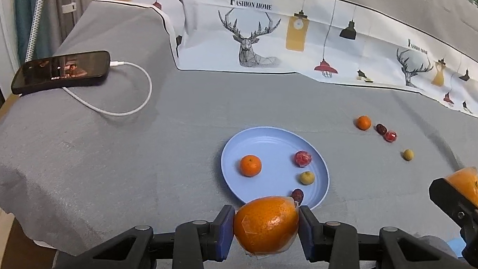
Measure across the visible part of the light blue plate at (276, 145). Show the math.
True size ~ 19.7 cm
Edges: (220, 161), (327, 171)
Apparent size = sqrt((327 - 220)**2 + (171 - 161)**2) = 107 px
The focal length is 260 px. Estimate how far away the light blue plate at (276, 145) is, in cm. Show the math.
Distance = focal length * true size / apparent size = 260 * 19.7 / 107 = 47.9 cm
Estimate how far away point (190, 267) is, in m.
0.07
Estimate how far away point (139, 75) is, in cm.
37.8
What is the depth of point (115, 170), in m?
0.29
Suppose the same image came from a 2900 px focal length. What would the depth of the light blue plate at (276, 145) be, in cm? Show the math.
Distance = focal length * true size / apparent size = 2900 * 19.7 / 107 = 533.9 cm
